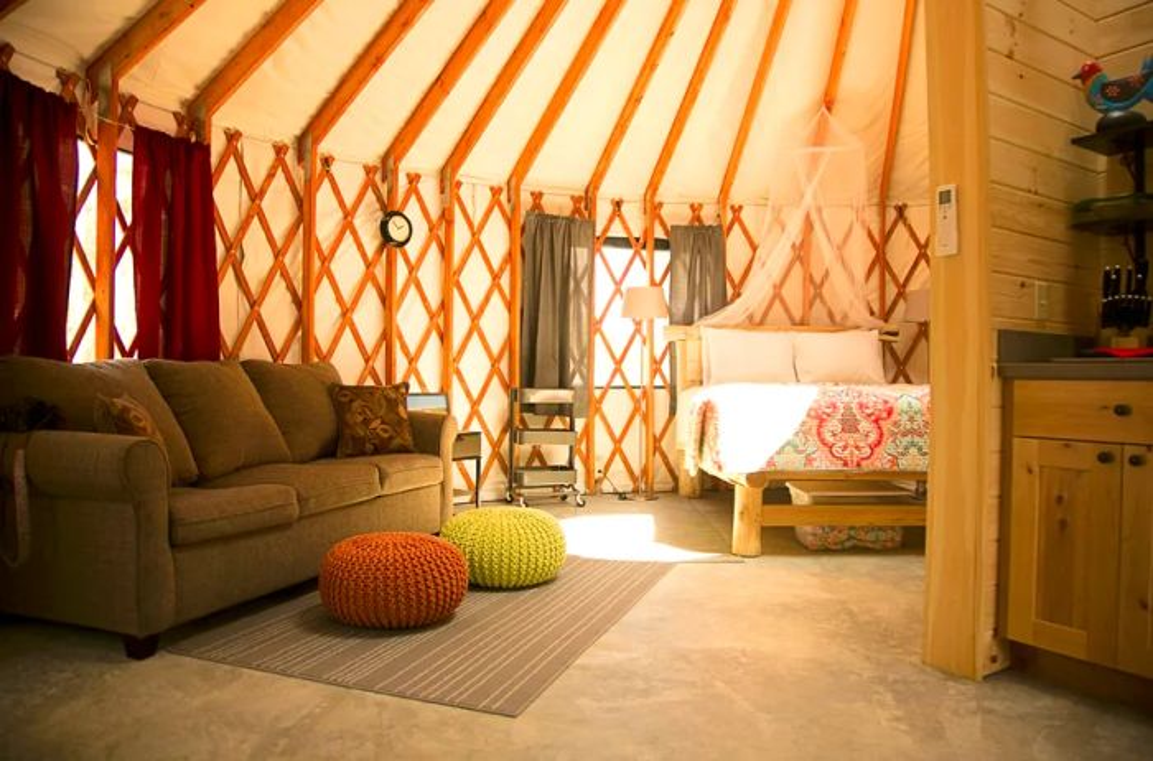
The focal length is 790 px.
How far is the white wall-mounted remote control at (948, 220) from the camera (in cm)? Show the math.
Opposite edges: (947, 184), (947, 256)
Physical size across the view ≈ 18.6 cm
Size in pixels = 256 - 184 = 72 px
Depth = focal length * physical size / size in pixels = 790 * 18.6 / 72 = 204.1 cm
